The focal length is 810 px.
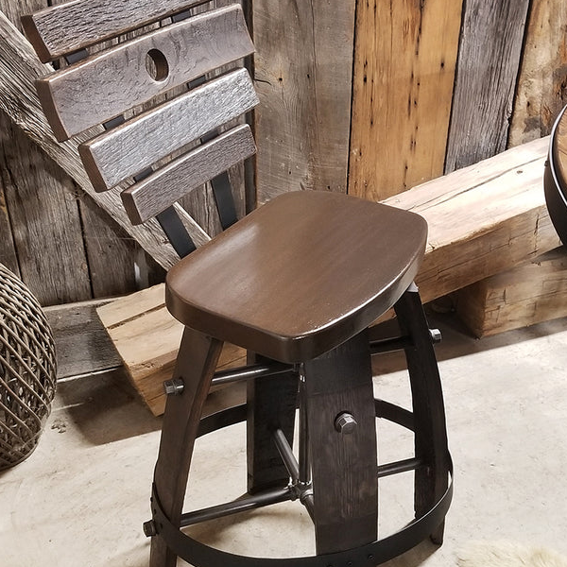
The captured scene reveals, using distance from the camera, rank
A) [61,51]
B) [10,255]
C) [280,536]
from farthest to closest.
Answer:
1. [10,255]
2. [280,536]
3. [61,51]

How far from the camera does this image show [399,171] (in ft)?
7.54

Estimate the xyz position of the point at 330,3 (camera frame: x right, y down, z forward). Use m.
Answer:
(0.11, -0.67, 1.97)

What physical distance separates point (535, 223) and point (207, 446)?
3.46 ft

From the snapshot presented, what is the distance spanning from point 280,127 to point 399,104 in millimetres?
336

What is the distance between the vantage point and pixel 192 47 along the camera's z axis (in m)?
1.41

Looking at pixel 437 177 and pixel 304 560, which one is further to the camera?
pixel 437 177

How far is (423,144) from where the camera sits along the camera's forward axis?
2286 mm

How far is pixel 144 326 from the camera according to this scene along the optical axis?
2.04 meters

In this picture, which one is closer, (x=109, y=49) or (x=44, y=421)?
(x=109, y=49)

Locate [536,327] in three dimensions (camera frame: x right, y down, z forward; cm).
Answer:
(76, 13, 241)

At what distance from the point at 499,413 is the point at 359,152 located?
2.59 feet

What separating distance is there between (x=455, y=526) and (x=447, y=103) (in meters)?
1.14

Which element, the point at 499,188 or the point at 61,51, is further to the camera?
the point at 499,188

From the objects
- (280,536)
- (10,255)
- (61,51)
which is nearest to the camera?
(61,51)

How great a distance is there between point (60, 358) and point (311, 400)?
116 centimetres

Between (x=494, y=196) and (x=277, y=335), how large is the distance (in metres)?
1.28

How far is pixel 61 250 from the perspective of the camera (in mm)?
2108

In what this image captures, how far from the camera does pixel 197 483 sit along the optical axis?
6.22 feet

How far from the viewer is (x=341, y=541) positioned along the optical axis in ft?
4.41

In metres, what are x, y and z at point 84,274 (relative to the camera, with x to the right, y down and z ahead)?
(-0.53, -0.02, 2.17)

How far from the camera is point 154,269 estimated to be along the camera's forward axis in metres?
2.24

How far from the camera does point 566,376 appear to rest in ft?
7.21
